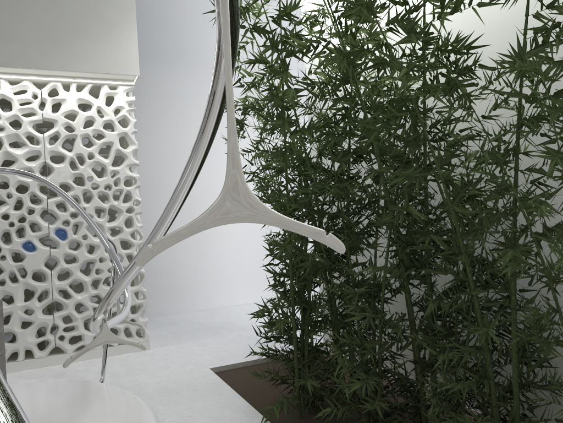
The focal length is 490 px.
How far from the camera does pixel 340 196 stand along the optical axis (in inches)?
144

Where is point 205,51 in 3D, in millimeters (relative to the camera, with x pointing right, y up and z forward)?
(-1322, 2793, 8527)

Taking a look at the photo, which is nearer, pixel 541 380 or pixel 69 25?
pixel 541 380

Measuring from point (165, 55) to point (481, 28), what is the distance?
620 centimetres

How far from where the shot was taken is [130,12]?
17.7 ft

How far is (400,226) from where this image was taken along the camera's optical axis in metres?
3.02

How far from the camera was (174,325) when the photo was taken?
23.1 feet

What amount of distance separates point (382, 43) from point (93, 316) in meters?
2.47

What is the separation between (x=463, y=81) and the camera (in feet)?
7.83

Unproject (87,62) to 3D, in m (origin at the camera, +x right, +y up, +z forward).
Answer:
(-2.07, 1.59, 5.20)

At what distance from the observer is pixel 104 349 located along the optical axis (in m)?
4.38

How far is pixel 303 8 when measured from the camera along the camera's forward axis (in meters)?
5.34

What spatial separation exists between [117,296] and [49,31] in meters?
3.87

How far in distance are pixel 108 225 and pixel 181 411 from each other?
8.62 ft

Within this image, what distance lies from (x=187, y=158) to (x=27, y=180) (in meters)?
3.29

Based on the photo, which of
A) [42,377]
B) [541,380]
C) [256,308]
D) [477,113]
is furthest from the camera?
[256,308]

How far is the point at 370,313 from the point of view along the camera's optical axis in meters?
3.00

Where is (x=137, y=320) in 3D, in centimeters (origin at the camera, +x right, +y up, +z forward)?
(-168, -126, 567)

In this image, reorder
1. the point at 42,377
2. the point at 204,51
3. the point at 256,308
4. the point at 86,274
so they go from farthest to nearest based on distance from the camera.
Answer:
the point at 204,51 → the point at 256,308 → the point at 86,274 → the point at 42,377

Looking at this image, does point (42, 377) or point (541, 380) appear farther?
point (42, 377)

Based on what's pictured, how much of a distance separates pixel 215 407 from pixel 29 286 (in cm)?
276

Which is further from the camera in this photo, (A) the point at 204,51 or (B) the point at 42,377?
(A) the point at 204,51

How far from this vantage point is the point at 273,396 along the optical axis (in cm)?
405
